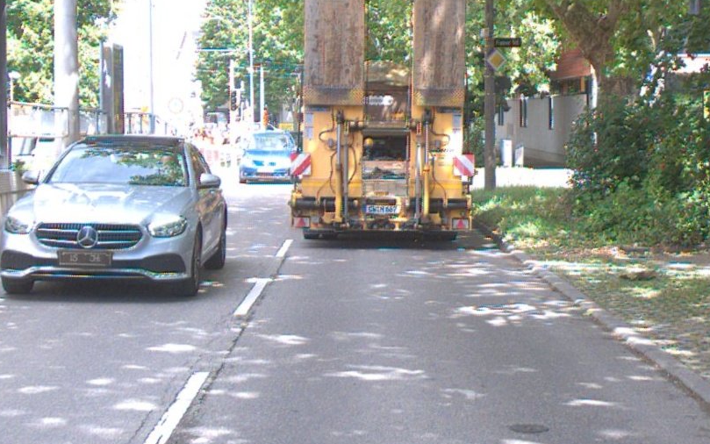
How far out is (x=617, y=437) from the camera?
7.56m

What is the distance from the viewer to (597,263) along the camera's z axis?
17.5 metres

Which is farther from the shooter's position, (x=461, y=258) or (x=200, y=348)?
(x=461, y=258)

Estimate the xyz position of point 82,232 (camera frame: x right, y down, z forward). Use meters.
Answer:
(-2.63, 0.09, 13.84)

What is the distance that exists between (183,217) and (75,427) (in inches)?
248

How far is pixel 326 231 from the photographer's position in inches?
766

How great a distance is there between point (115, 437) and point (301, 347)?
3.39 metres

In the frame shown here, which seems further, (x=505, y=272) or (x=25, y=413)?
(x=505, y=272)

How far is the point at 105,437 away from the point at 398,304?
6.47 metres

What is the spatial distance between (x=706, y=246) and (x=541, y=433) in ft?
37.7

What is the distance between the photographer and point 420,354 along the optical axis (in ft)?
34.2

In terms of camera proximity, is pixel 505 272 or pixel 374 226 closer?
pixel 505 272

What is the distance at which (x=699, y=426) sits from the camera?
25.8 feet

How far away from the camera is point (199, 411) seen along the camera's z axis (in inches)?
325

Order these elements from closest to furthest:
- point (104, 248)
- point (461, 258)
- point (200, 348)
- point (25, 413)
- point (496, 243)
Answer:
1. point (25, 413)
2. point (200, 348)
3. point (104, 248)
4. point (461, 258)
5. point (496, 243)

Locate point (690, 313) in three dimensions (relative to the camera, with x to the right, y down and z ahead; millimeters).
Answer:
(2963, 771, 12479)

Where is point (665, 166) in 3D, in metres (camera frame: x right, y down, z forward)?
(4.33, -0.73, 19.57)

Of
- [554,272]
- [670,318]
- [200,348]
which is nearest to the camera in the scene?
[200,348]

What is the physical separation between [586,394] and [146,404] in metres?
2.70

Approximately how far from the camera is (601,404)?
27.8ft

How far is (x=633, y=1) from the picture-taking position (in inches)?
837

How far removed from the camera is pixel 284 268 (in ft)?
56.8

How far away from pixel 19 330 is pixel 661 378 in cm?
520
